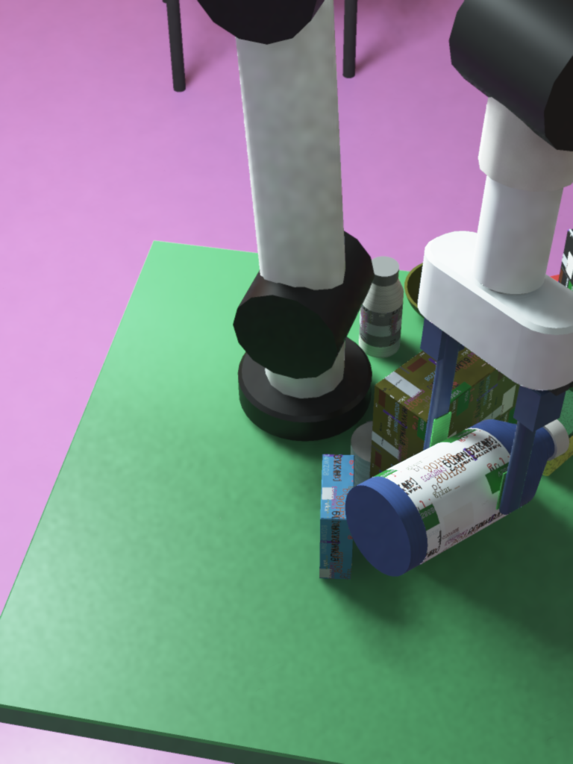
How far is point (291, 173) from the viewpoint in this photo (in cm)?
107.7

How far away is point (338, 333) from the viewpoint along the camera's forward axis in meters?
1.174

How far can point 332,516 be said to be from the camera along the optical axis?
110.1 centimetres

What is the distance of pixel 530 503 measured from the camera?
47.94 inches

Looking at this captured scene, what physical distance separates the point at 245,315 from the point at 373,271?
0.139m

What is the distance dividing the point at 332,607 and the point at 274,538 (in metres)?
0.091

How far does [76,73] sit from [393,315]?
1865mm

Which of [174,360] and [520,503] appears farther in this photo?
[174,360]

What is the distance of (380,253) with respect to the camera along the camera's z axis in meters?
2.531

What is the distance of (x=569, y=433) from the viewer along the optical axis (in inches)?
48.14

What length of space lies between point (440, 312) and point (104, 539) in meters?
0.477

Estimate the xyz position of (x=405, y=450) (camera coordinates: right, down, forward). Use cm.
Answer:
(9.7, 5.6, 107.5)

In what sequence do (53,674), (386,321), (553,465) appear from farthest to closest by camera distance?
(386,321)
(553,465)
(53,674)

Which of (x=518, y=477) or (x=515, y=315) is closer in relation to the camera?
(x=515, y=315)

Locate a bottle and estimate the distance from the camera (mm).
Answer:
(382,310), 1303 mm

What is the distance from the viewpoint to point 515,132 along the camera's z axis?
731mm

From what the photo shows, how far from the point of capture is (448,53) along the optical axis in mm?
3014

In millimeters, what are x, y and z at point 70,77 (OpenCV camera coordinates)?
(-485, -684, 2960)
